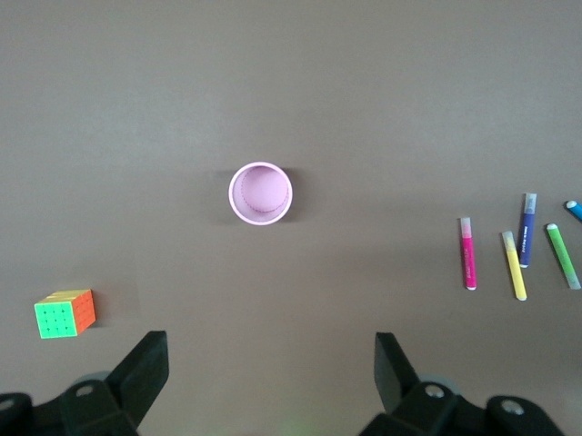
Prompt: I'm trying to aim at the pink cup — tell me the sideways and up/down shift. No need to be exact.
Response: Depth aside, aligning with the pink cup needs a move of 47 mm to the left and 77 mm up.

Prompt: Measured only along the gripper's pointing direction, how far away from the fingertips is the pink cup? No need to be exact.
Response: The pink cup lies ahead of the gripper tips, along the gripper axis, by 437 mm.

